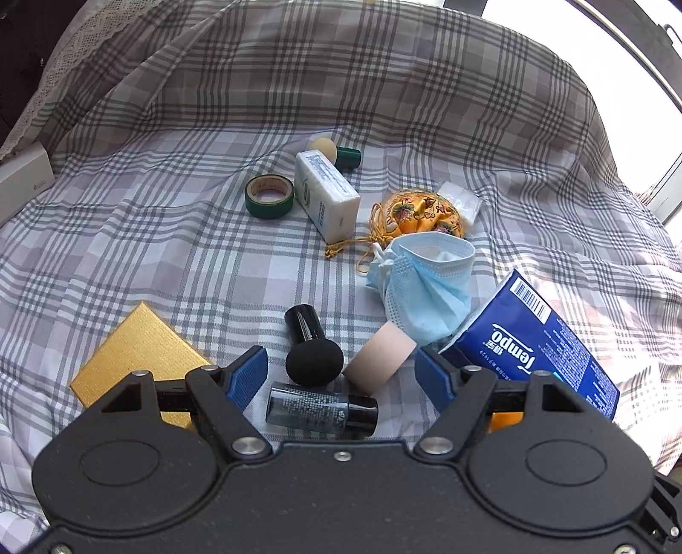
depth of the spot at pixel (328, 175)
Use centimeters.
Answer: 26.2
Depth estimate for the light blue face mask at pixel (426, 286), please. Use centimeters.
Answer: 22.5
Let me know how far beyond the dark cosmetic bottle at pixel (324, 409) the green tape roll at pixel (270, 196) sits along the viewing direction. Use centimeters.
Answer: 12.5
